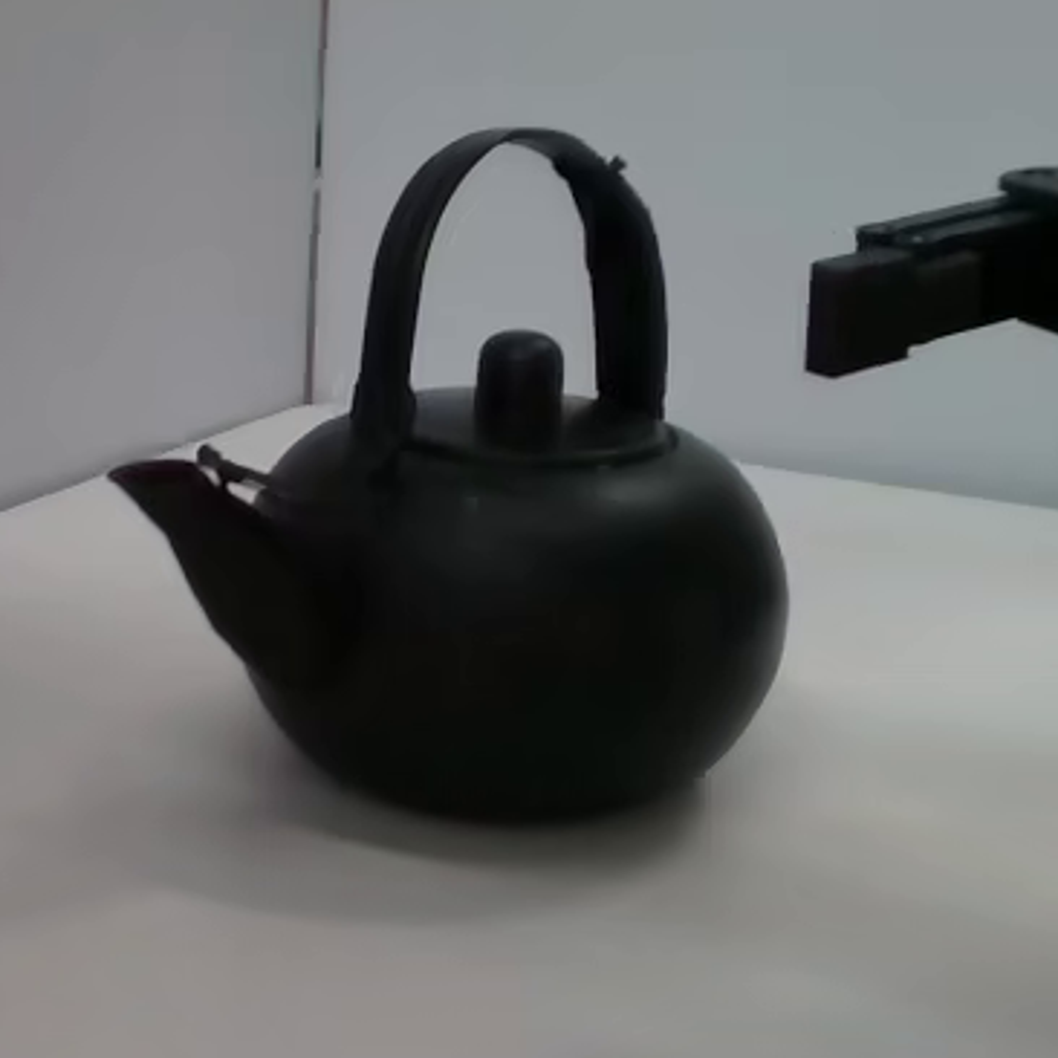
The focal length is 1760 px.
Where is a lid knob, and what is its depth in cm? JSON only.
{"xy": [518, 362], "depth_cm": 41.0}
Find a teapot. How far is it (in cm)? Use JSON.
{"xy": [501, 599], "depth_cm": 37.9}
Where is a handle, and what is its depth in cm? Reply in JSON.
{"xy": [622, 241], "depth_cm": 43.2}
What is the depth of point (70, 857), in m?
0.391
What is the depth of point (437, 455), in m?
0.397
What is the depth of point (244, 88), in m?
0.738
